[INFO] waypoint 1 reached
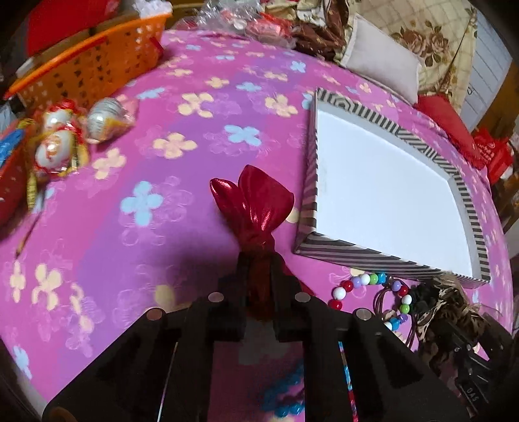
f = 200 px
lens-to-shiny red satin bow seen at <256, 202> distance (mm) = 131
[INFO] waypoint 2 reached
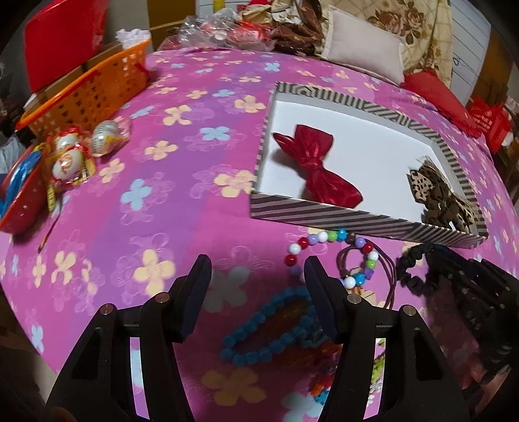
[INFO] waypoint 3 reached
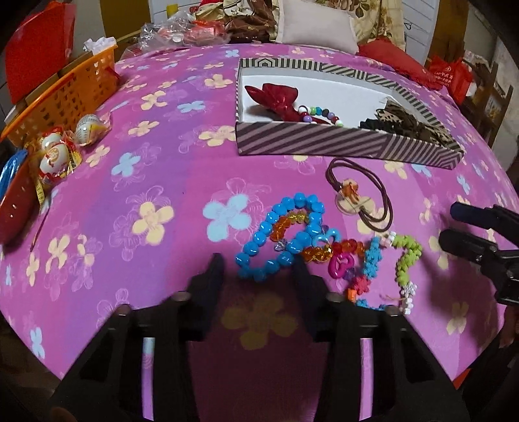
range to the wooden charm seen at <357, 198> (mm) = 152
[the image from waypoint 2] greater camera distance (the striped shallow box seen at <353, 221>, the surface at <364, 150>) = surface at <364, 150>
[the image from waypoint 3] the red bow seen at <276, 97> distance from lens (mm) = 205
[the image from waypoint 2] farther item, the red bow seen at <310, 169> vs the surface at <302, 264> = red bow seen at <310, 169>
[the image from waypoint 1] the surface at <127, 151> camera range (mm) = 167
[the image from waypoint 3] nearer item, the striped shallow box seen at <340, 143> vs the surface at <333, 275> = surface at <333, 275>
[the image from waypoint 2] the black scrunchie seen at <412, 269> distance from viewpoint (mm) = 149
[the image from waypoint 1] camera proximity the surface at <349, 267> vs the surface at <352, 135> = surface at <349, 267>
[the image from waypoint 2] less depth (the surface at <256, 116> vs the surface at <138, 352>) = surface at <138, 352>
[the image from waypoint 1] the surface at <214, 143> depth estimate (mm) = 189
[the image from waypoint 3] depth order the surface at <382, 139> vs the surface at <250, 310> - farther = surface at <382, 139>
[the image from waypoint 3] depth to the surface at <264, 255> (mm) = 132
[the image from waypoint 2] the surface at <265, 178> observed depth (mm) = 195
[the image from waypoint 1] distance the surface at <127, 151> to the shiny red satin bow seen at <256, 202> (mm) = 149
